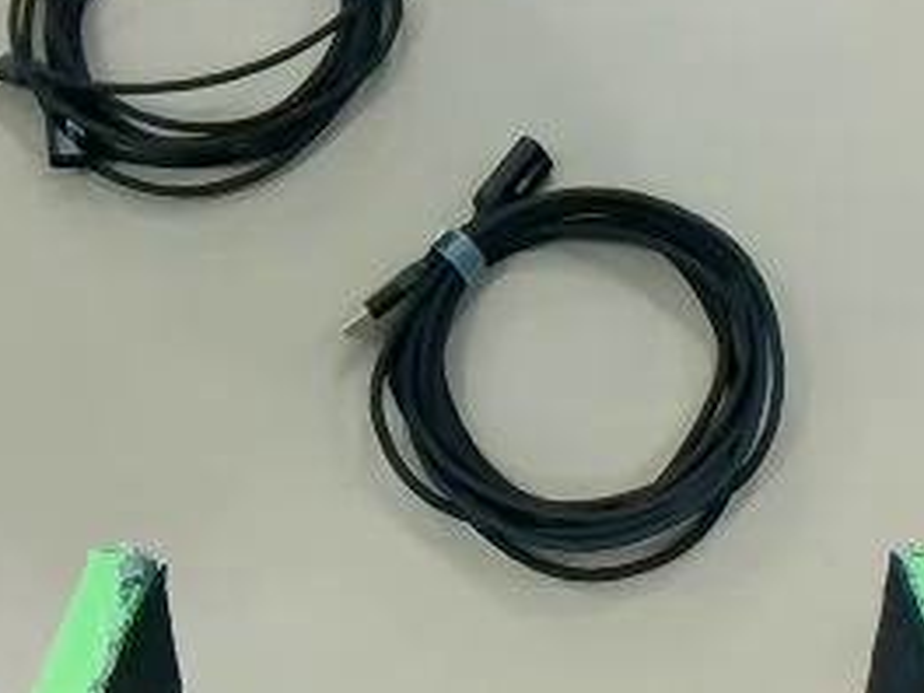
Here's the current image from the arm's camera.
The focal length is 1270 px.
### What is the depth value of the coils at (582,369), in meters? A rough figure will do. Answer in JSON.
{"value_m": 0.44}

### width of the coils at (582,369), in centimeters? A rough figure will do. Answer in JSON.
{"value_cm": 13}

